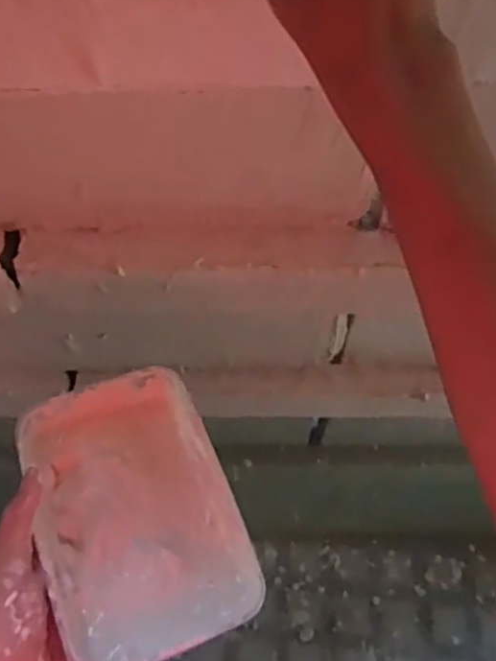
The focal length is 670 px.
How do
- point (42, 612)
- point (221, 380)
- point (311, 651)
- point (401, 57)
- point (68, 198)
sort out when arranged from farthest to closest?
1. point (311, 651)
2. point (221, 380)
3. point (68, 198)
4. point (42, 612)
5. point (401, 57)

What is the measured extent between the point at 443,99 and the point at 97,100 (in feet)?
1.28

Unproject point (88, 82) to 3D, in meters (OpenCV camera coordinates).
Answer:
(-0.102, -0.160, 0.411)

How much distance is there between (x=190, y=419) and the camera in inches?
17.87

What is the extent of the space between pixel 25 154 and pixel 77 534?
34.1 centimetres

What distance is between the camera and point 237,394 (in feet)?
2.83

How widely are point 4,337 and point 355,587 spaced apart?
1.06 meters

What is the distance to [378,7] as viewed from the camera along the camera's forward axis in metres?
0.24

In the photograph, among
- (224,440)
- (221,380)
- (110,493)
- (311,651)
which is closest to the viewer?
(110,493)

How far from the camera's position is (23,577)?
1.226 feet

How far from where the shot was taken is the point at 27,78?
1.314ft

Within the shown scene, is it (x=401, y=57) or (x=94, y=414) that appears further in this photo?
(x=94, y=414)

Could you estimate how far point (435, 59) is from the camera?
0.26 m

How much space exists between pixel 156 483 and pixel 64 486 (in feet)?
0.20

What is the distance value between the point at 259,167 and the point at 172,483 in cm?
28.4

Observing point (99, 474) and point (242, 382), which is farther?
point (242, 382)

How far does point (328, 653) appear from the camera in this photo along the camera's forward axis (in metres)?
1.41

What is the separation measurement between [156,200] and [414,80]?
1.245ft

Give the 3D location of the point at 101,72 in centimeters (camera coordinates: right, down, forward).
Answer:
(-9.2, -16.2, 40.2)

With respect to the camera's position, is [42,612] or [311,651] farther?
[311,651]

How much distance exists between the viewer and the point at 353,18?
243 mm

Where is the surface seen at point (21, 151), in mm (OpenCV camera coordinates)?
(-207, -163, 585)

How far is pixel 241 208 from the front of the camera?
60.2 cm
